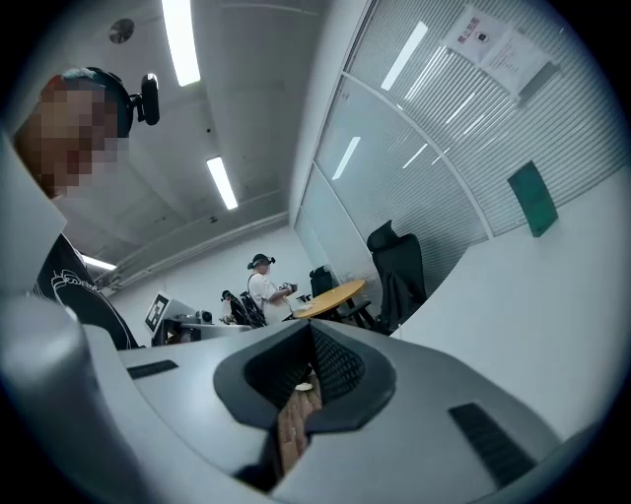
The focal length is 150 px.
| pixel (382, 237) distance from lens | 1.10 m |
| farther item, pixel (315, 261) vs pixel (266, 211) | pixel (266, 211) |
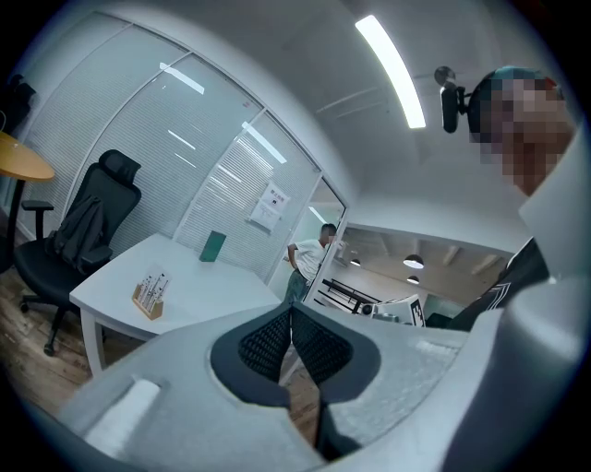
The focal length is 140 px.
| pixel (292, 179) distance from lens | 1.65 m |
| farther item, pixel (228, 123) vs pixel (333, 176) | pixel (333, 176) |
